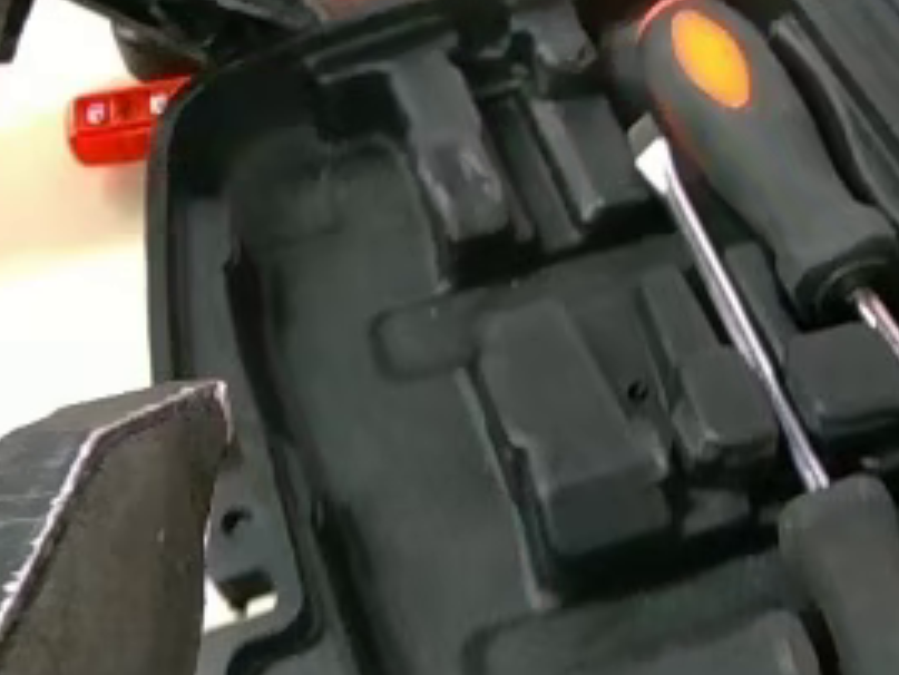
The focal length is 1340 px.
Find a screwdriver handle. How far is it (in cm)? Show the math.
Pixel: (723, 101)
Edge pixels: (710, 181), (810, 114)
Span in pixels = √((810 − 710)² + (181 − 114)²) = 120 px
Real span ≈ 2.3 cm
Distance = focal length × real span / span in pixels = 1340 × 2.3 / 120 = 25.7 cm
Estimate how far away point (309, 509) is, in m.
0.215
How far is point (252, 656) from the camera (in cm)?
19.6
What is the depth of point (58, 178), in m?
0.298
